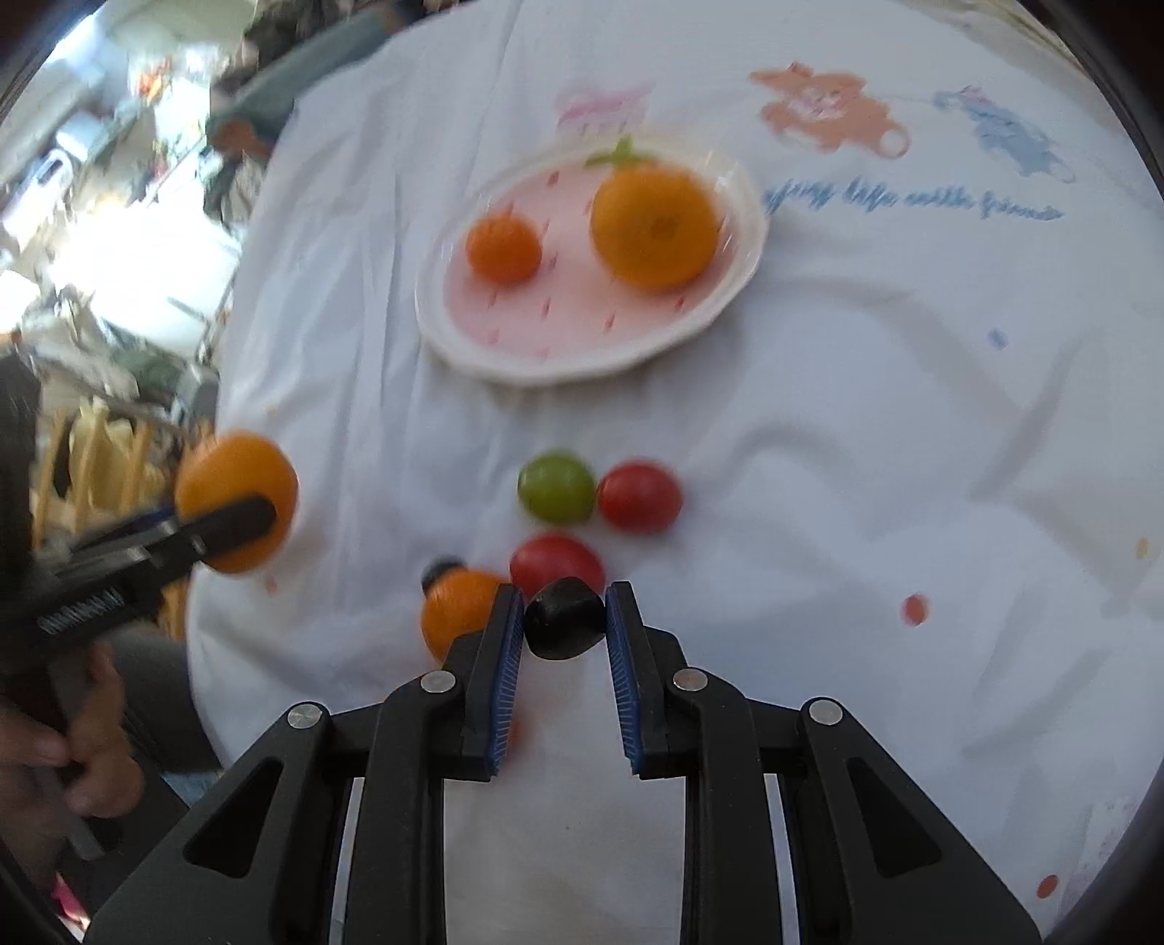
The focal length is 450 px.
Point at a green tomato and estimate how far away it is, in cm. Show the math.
Position in the image: (555, 483)
Edges: (556, 451), (556, 523)
Size in the image = 523 − 451 = 72 px
Actual size ≈ 3.0 cm
Distance = focal length × actual size / size in the image = 450 × 3.0 / 72 = 18.8 cm
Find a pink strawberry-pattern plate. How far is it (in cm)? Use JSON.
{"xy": [572, 323], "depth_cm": 22.6}
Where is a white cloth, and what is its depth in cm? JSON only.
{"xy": [927, 398], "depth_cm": 13.7}
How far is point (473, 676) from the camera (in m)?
0.08
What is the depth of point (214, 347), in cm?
175.9
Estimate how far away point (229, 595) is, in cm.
24.0
